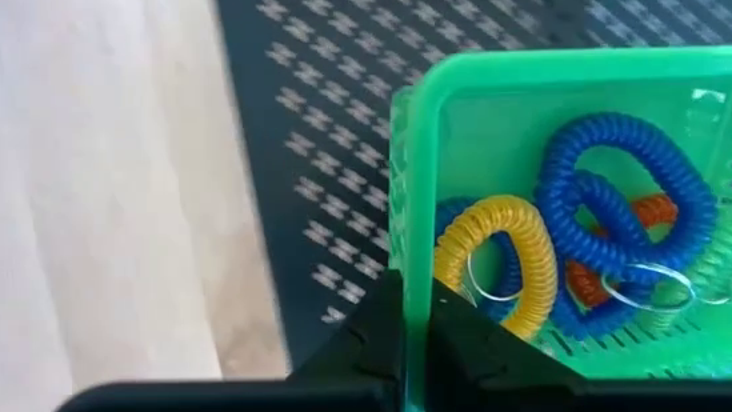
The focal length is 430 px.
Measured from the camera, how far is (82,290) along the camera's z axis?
0.932ft

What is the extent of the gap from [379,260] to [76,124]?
0.792 feet

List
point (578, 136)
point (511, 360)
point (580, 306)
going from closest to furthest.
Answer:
point (511, 360), point (578, 136), point (580, 306)

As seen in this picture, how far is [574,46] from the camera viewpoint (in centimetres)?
17.4

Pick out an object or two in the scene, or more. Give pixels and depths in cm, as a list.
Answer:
- green bin [584,207]: 15.8 cm

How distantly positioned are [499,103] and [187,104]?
0.743ft

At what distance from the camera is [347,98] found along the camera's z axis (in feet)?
0.52

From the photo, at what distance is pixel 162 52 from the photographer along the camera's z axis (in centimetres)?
29.2

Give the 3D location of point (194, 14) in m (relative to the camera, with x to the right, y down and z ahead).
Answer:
(-0.116, -0.130, 0.295)

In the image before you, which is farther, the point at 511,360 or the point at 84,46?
the point at 84,46

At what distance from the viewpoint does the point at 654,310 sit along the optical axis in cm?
16.2

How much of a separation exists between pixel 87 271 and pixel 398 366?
0.29m

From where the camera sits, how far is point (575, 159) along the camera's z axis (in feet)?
0.47

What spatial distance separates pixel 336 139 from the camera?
0.16m

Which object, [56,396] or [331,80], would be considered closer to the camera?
[331,80]

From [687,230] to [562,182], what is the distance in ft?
0.16

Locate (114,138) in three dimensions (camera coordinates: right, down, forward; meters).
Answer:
(-0.167, -0.045, 0.288)

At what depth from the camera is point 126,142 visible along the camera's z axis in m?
0.29
